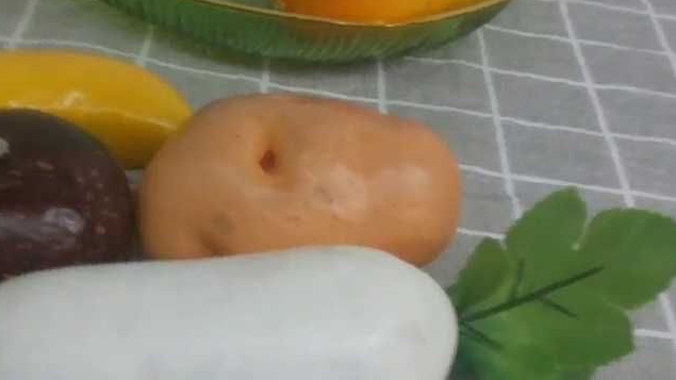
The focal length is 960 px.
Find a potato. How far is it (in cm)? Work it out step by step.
Position in the image: (286, 172)
Endpoints: (144, 174), (461, 183)
Span in the image = sqrt((461 - 144)^2 + (183 - 174)^2) = 317 px
Actual span: about 9.0 cm
Depth = focal length * actual span / span in the image = 960 * 9.0 / 317 = 27.3 cm
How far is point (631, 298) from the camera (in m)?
0.25
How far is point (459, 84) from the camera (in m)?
0.41
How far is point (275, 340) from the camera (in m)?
0.21
